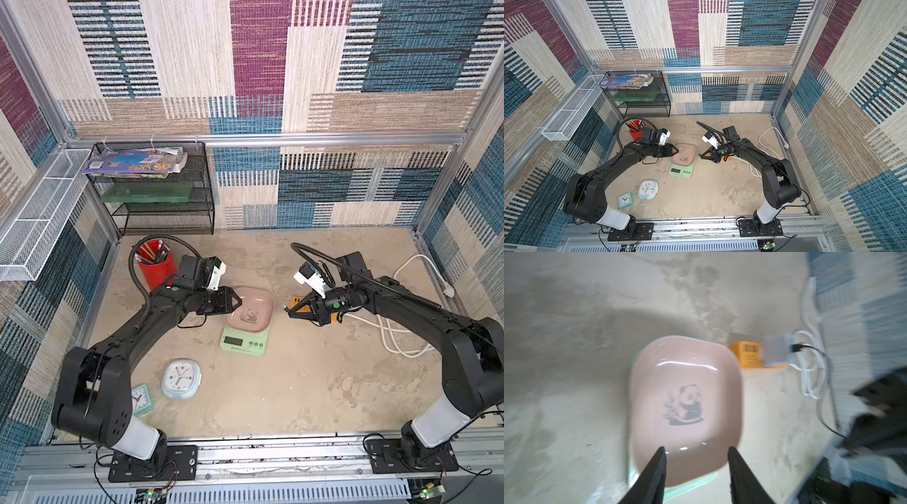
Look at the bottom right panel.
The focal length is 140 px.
Query: How far off is point (x=737, y=333) from whoever took this picture in cm? Reply in plain English.
Result: I'd estimate 30.0 centimeters.
Query: point (x=795, y=441) vs the orange plastic power strip near (x=748, y=354), which is further away
Reply in plain English.
Result: Point (x=795, y=441) sits farther back.
Query: Has the pink rounded-square panda tray near (x=684, y=382) got more than 10 centimeters of space between it and the camera?
Result: yes
Query: How far away does the white adapter near (x=776, y=352) sit from the point where this was shot in cm? Reply in plain English.
Result: I'd estimate 27.2 centimeters.
